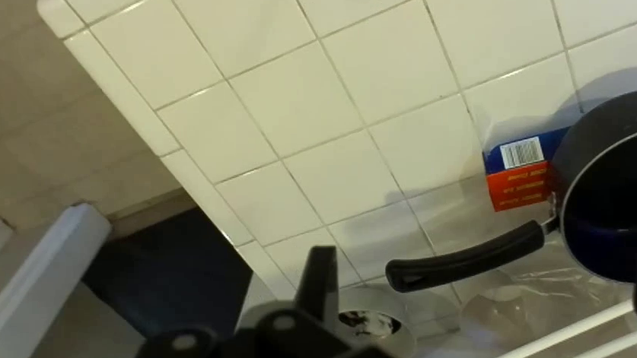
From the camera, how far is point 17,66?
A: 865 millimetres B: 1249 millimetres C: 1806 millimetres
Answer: C
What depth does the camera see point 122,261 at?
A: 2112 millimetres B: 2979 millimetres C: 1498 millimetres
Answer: A
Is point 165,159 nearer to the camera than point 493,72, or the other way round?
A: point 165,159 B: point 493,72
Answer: B
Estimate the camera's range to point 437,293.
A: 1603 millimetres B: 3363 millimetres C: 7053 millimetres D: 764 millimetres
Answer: D
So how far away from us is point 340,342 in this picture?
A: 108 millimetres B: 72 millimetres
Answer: A
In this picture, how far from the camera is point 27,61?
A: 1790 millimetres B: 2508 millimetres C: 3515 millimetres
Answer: A
